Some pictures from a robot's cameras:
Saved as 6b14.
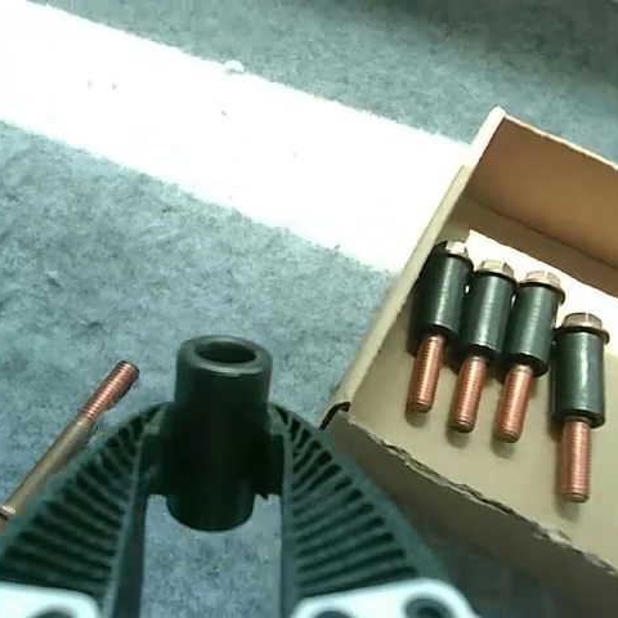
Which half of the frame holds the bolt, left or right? left
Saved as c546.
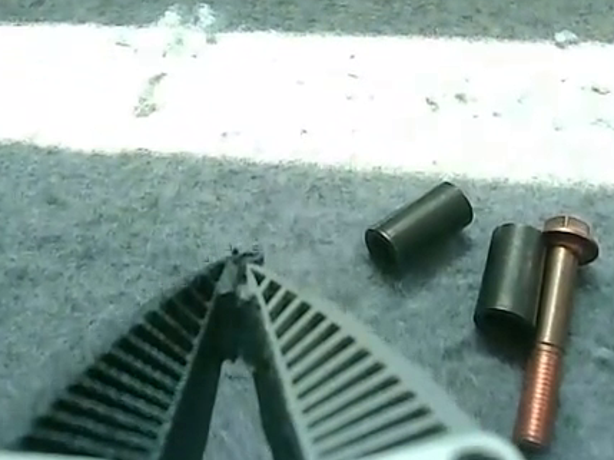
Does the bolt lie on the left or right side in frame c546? right
